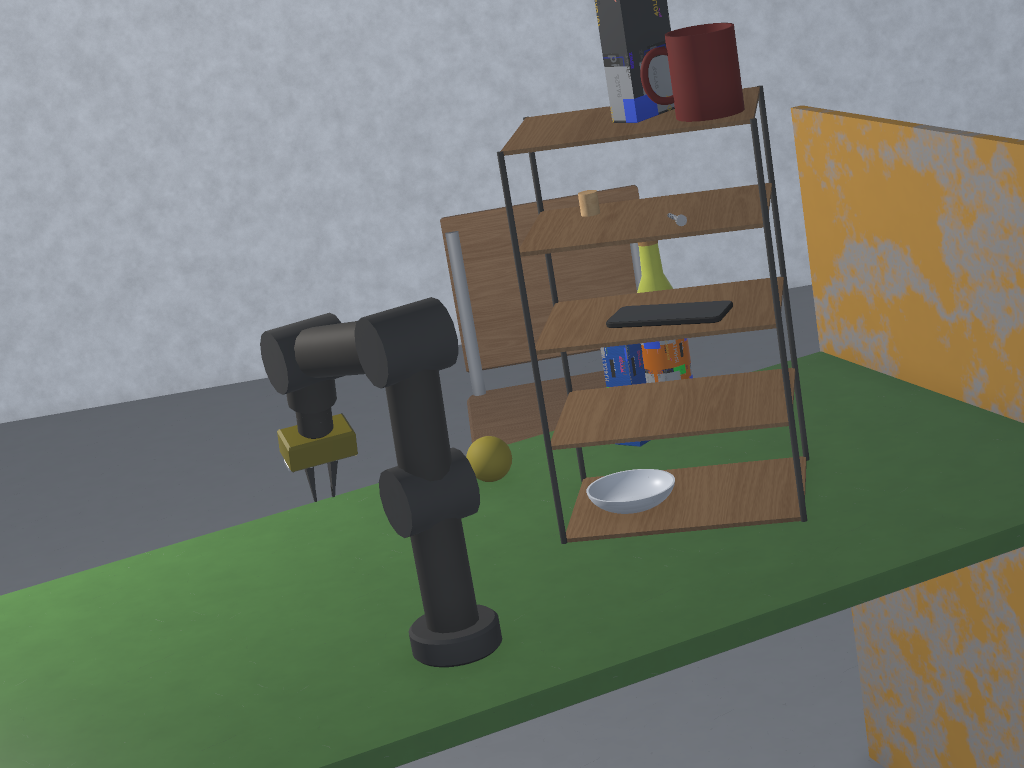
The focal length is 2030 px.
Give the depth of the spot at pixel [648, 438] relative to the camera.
2.61 m

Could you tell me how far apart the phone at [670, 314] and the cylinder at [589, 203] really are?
0.19 m

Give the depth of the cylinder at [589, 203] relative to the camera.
2.69 m

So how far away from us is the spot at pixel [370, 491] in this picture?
3.00 m

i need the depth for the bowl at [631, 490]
2.79 m

